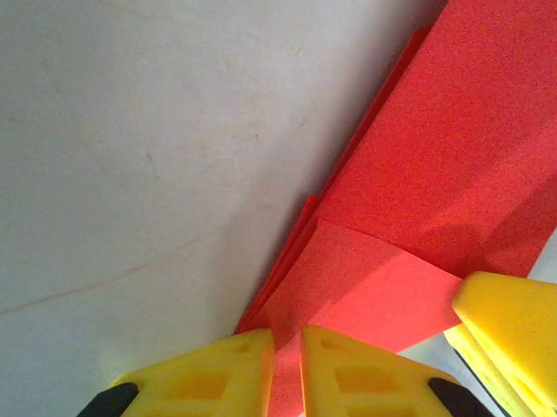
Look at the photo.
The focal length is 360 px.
what is distance of the spot at (511, 397) to the camera
A rough figure will do.
12 centimeters

Tell me the distance from the viewpoint to the spot at (80, 10). A rough figure will do.
5 centimeters

Find the distance between the spot at (170, 261) and the camera. A rough figure will do.
7 centimeters

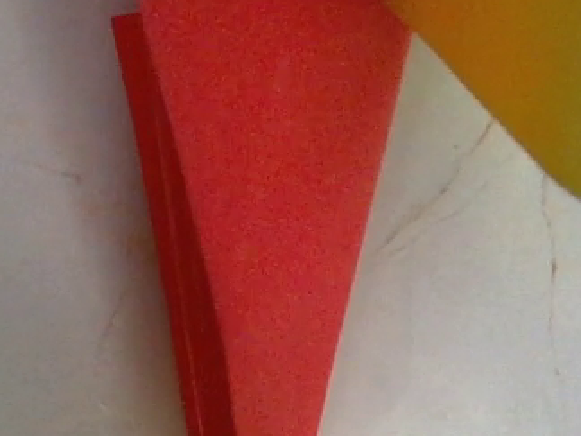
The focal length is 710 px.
what is distance of the spot at (119, 246) to the camera
A rough figure will do.
7 centimeters

Tell me the distance from the viewpoint to the spot at (359, 11). A rough figure will do.
8 centimeters

Find the distance between the spot at (425, 182) and the camera. A rough figure will do.
10 centimeters

